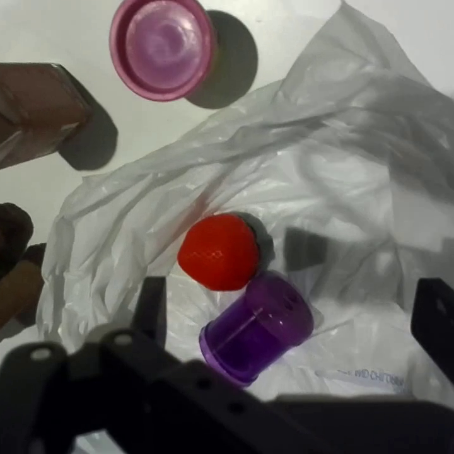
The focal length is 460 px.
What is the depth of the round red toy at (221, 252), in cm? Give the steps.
Actual size ~ 4.5 cm
Endpoints: (192, 227), (251, 278)
Size in pixels = sqrt((251 - 192)**2 + (278 - 227)**2) = 78 px
Depth = focal length * actual size / size in pixels = 460 * 4.5 / 78 = 26.5 cm
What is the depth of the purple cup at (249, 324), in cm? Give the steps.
Actual size ~ 4.2 cm
Endpoints: (231, 305), (280, 356)
Size in pixels = sqrt((280 - 231)**2 + (356 - 305)**2) = 71 px
Depth = focal length * actual size / size in pixels = 460 * 4.2 / 71 = 27.2 cm
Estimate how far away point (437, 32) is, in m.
0.23
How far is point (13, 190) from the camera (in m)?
0.33
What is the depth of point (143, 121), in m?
0.29
